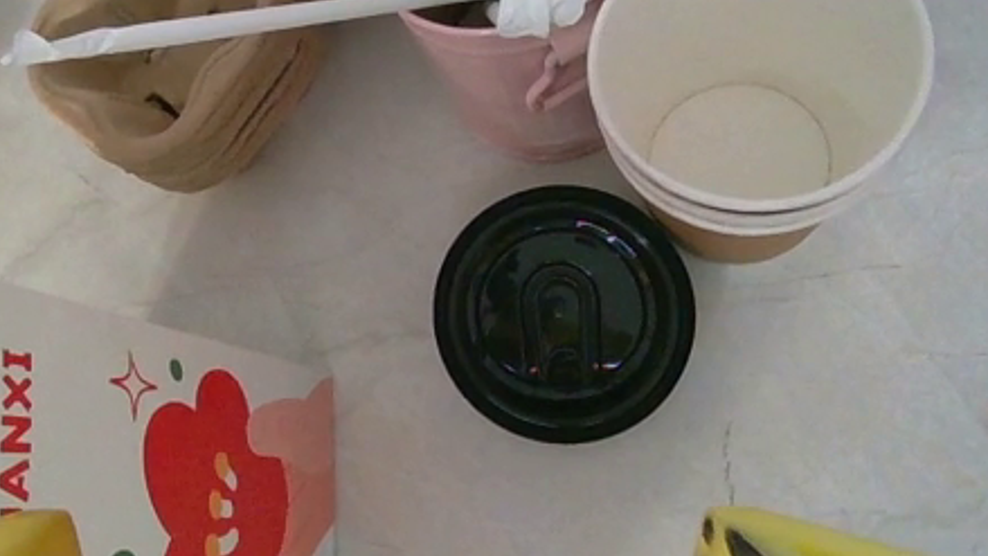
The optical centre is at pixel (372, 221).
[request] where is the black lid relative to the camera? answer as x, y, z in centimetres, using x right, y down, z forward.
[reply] (7.1, 3.4, 32.5)
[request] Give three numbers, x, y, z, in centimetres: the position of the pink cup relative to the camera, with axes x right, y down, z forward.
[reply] (5.1, -4.6, 30.5)
